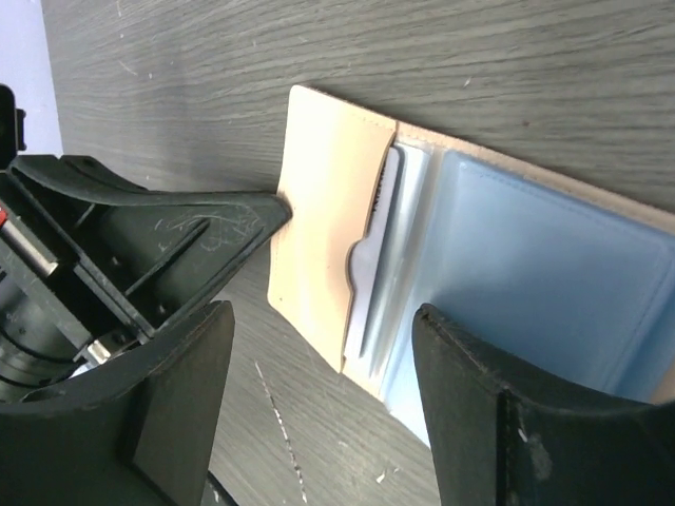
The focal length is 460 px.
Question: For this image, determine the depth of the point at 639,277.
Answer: around 101 mm

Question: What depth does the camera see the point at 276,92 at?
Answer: around 201 mm

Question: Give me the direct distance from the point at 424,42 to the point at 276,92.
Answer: around 80 mm

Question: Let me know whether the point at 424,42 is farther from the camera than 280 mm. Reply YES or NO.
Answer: NO

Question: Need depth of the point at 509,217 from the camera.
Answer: around 123 mm

